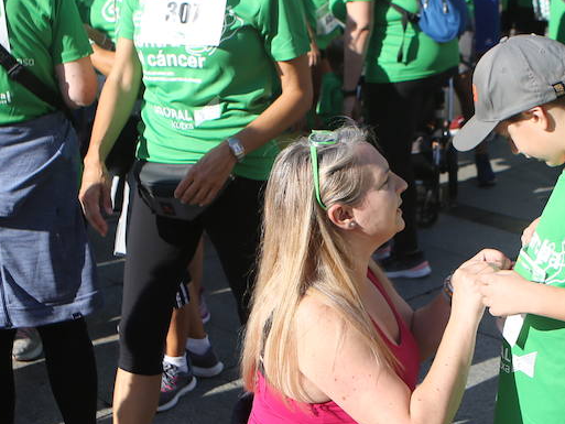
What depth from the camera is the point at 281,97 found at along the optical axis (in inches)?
114

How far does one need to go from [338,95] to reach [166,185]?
2522mm

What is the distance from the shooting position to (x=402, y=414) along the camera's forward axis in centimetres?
198

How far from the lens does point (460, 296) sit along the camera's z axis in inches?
76.8

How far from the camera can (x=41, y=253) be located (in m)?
2.91

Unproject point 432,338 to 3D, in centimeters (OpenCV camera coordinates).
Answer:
(37, 31, 239)

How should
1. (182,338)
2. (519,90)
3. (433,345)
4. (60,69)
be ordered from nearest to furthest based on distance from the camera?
(519,90), (433,345), (60,69), (182,338)

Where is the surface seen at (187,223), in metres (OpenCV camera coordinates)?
(-0.26, 0.03, 2.82)

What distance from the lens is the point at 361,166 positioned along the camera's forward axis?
2.06 m

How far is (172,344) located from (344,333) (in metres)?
1.93

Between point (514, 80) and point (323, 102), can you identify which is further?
point (323, 102)

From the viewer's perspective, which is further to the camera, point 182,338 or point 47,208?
point 182,338

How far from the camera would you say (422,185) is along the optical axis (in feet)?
18.1

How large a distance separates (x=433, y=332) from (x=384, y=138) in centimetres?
250

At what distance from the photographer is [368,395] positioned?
2.00m

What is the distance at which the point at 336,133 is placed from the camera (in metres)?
2.16

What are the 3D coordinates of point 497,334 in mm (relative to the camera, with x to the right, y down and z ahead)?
(955, 543, 4303)

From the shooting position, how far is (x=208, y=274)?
5362mm

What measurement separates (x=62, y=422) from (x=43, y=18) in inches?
60.7

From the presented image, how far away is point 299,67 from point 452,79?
2.42 m

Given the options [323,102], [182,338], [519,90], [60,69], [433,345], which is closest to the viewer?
[519,90]

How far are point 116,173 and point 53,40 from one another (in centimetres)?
61

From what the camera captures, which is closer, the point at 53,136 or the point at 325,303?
the point at 325,303
